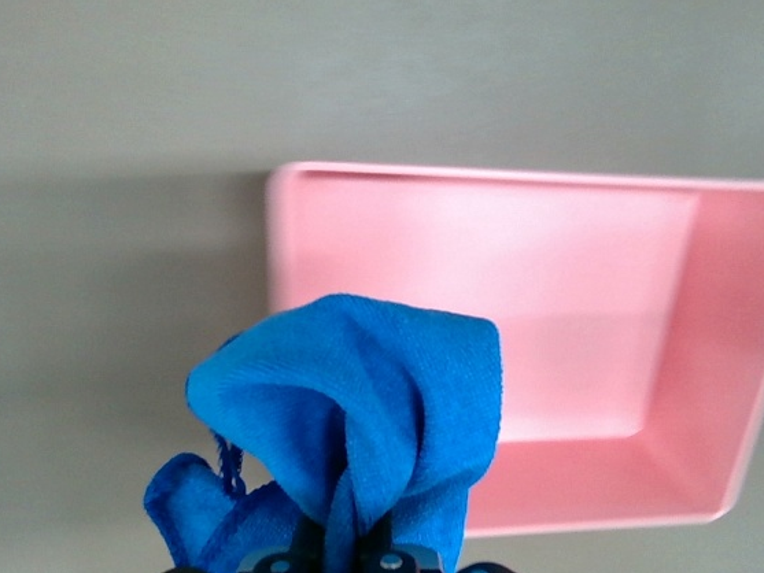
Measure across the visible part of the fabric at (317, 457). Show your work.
True size ≈ 8.1 cm
Edge pixels: (200, 418), (465, 507)
Size in pixels = √((465 - 200)² + (507 - 418)²) = 280 px
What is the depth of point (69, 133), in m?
0.323
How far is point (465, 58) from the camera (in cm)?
33.6
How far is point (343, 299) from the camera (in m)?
0.154
